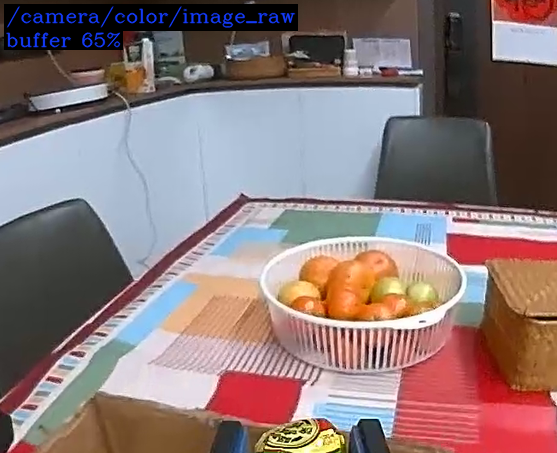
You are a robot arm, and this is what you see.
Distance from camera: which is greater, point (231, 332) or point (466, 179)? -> Of point (231, 332) and point (466, 179), the one sitting further away is point (466, 179).
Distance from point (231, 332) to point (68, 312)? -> Point (68, 312) and point (231, 332) sit about 0.431 metres from each other.
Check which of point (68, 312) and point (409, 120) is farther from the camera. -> Out of point (68, 312) and point (409, 120), the one further from the camera is point (409, 120).
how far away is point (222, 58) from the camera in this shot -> Point (222, 58) is at a depth of 2.334 metres.
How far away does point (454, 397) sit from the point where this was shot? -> The camera is separated from point (454, 397) by 0.517 metres.
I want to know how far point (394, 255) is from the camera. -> The distance between the camera and point (394, 255) comes out to 0.765 metres.
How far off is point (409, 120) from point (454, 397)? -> The distance separating point (454, 397) and point (409, 120) is roughly 1.360 metres.
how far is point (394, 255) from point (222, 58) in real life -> The distance from point (222, 58) to point (394, 255) is 1.819 metres.
